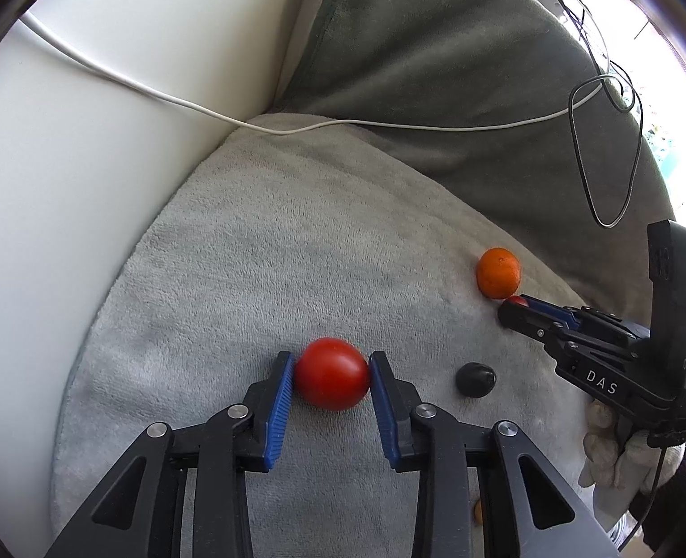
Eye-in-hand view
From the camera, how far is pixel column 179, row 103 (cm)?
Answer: about 9.5 centimeters
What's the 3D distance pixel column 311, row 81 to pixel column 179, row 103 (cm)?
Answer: about 14.0 centimeters
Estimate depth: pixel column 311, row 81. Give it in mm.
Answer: about 193 millimeters
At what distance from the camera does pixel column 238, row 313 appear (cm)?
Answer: about 11.9 centimeters
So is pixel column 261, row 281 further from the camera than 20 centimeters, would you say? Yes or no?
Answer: no
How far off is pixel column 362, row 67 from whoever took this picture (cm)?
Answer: about 17.1 centimeters
